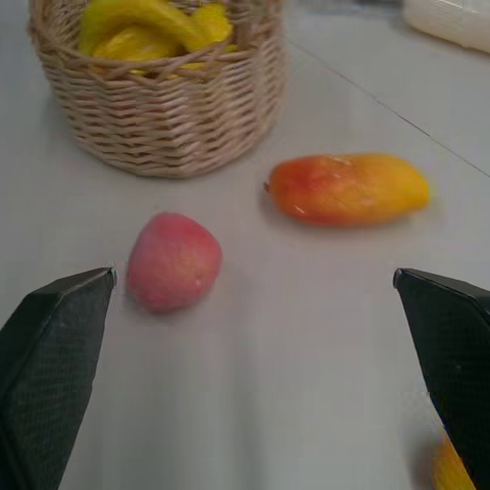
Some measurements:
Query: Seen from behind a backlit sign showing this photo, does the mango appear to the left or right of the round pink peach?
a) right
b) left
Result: b
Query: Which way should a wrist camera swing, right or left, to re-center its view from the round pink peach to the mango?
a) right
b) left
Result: a
